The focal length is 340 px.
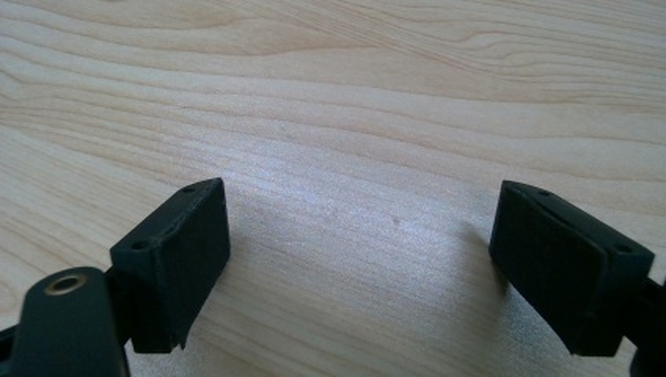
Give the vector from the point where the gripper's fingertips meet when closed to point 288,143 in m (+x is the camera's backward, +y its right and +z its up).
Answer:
(-0.006, -0.024, 0.022)

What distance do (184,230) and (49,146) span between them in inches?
3.51

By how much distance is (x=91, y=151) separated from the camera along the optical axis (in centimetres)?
11.7

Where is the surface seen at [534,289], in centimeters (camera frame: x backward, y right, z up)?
(-7.5, 4.4, -2.2)

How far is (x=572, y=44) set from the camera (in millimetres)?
143

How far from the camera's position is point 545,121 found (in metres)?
0.124

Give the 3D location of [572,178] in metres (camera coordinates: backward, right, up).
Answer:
(-0.113, 0.080, 0.003)

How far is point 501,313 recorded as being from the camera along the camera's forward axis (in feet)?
0.305

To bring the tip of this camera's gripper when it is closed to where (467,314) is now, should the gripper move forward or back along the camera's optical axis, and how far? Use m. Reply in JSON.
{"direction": "back", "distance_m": 0.019}

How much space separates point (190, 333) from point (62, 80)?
11.3cm

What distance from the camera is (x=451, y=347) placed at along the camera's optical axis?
89mm

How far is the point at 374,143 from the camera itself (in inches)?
4.68

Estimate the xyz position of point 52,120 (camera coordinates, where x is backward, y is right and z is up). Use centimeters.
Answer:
(-12.3, -10.2, 2.5)

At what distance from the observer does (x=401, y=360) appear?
0.288 ft

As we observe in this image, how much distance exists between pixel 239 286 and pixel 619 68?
166 mm

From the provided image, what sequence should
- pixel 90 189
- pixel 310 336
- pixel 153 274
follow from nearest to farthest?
pixel 153 274, pixel 310 336, pixel 90 189

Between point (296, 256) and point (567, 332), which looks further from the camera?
point (296, 256)

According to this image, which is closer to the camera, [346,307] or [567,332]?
[567,332]

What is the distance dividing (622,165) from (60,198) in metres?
0.186

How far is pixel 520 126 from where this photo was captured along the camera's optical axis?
12.2cm

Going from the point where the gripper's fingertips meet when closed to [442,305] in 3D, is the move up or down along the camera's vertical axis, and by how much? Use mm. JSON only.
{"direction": "down", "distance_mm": 26}

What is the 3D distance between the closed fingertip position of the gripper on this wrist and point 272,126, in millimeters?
43

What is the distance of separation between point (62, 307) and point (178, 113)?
0.290 feet

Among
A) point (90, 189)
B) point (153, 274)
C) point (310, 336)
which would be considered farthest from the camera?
point (90, 189)

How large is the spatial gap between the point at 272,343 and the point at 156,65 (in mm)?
115

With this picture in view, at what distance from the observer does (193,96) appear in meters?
0.128
